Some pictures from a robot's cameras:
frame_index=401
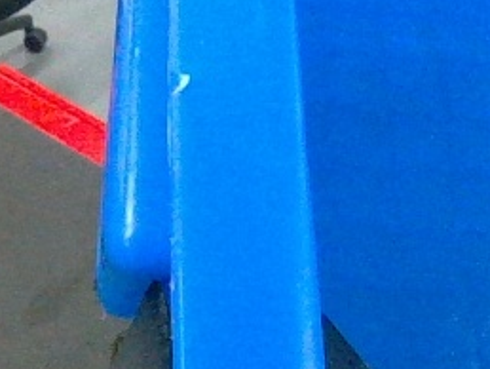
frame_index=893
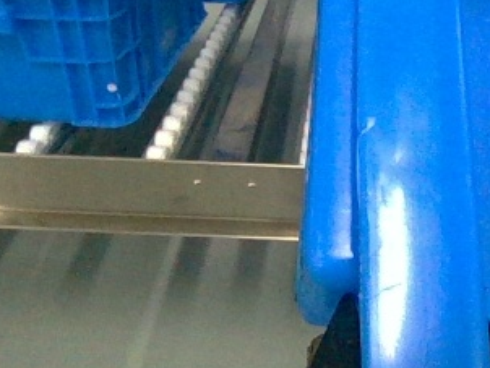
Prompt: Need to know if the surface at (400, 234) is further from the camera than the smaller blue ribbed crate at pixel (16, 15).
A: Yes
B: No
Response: B: No

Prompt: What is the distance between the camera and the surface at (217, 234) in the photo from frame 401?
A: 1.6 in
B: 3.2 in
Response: B: 3.2 in

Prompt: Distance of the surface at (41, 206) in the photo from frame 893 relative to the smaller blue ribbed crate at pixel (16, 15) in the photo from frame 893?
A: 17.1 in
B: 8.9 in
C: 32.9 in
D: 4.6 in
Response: B: 8.9 in

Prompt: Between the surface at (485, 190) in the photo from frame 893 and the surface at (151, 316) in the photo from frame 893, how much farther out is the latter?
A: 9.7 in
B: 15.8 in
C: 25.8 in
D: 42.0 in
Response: C: 25.8 in

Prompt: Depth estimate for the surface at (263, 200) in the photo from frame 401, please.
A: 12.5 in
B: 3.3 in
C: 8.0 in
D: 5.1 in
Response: B: 3.3 in

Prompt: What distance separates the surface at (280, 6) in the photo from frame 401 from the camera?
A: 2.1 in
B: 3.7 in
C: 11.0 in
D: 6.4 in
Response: B: 3.7 in

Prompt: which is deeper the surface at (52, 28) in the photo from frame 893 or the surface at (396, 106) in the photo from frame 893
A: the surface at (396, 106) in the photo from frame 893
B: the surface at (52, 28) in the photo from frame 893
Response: B: the surface at (52, 28) in the photo from frame 893

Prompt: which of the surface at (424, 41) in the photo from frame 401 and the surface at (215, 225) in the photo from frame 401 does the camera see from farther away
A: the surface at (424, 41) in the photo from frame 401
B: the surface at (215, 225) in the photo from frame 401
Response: A: the surface at (424, 41) in the photo from frame 401

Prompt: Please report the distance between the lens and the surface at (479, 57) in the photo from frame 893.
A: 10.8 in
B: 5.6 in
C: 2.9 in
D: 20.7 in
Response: A: 10.8 in

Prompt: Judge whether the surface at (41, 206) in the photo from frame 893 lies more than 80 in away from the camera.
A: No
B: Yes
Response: A: No

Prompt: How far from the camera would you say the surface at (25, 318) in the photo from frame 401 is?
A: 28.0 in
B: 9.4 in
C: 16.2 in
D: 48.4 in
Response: C: 16.2 in

